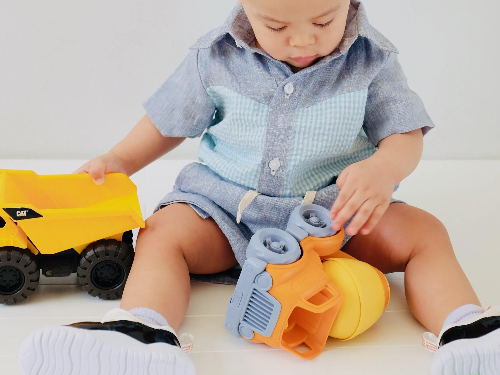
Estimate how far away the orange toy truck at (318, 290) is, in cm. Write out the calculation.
Endpoints: (227, 329), (343, 228)
Real size ≈ 19.7 cm
Apparent size = sqrt((343 - 227)^2 + (329 - 228)^2) = 154 px
Focal length ≈ 670 px
Distance = focal length * real size / apparent size = 670 * 19.7 / 154 = 85.7 cm
